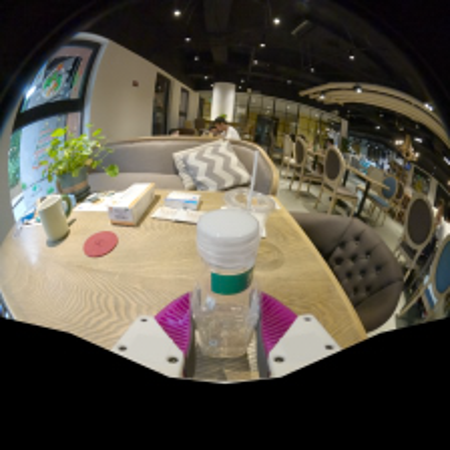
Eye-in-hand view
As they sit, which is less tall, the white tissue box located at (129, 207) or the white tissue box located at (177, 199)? the white tissue box located at (177, 199)
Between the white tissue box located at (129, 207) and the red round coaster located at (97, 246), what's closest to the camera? the red round coaster
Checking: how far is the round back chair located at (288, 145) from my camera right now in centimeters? 340.6 centimeters
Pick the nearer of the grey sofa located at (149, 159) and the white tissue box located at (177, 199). the white tissue box
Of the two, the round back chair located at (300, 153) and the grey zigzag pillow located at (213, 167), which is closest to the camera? the grey zigzag pillow
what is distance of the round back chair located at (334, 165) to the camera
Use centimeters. 183.5 centimeters
